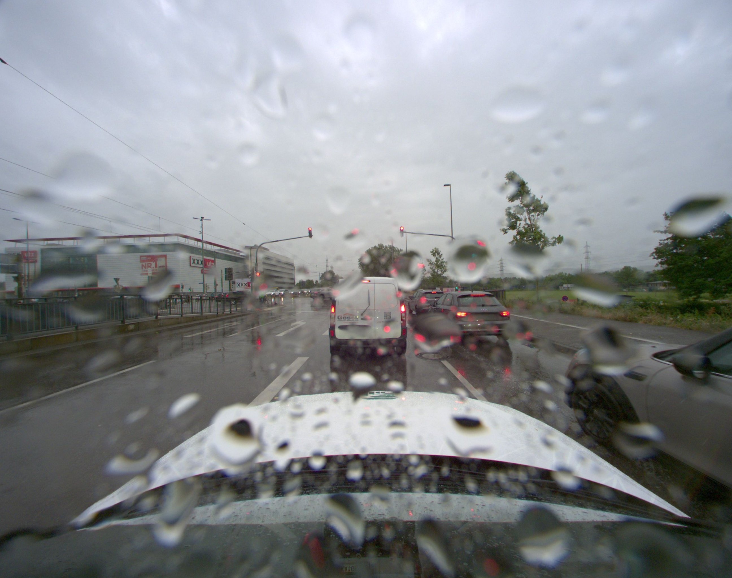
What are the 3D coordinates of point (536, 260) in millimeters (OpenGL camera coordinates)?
(9911, 1580, -16455)

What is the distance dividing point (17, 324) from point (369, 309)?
8394 millimetres

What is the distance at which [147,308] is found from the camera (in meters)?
10.4

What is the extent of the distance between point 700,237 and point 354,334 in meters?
44.7

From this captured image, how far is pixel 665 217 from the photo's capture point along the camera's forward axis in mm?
30371

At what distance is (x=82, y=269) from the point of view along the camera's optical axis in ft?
62.9

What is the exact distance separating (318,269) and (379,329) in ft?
6.06

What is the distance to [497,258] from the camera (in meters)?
22.1

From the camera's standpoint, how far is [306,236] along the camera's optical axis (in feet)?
76.0

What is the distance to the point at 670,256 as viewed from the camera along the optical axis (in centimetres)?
2993

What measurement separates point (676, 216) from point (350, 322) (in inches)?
1670

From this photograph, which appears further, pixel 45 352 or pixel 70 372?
pixel 70 372

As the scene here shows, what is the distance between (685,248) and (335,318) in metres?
41.2

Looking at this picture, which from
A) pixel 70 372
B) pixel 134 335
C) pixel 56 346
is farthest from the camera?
pixel 134 335

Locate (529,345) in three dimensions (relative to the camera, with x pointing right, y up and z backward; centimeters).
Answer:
(408, -146, -704)

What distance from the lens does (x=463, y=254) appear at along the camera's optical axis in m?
23.1

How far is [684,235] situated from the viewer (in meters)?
29.7

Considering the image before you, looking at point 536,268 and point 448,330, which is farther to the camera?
point 536,268

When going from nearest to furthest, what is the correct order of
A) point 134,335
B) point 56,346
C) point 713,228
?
point 56,346, point 134,335, point 713,228

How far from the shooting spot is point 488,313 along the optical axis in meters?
7.33

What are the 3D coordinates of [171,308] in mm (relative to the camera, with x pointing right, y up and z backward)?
(-8424, -863, -11573)

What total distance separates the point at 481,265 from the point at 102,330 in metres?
22.5

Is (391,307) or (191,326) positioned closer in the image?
(391,307)
